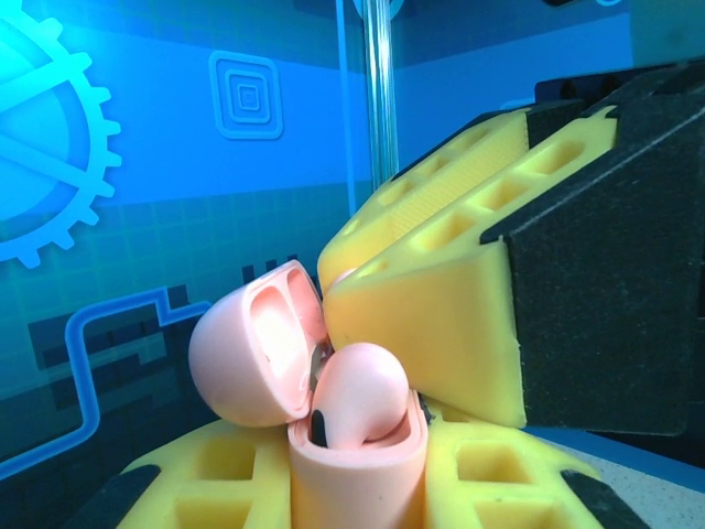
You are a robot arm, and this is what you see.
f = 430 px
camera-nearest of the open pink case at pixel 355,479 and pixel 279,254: open pink case at pixel 355,479
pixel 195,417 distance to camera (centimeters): 58.8
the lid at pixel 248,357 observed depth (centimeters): 6.5
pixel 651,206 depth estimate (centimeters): 6.1
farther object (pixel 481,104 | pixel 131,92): pixel 481,104
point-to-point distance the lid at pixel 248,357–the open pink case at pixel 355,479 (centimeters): 2.3
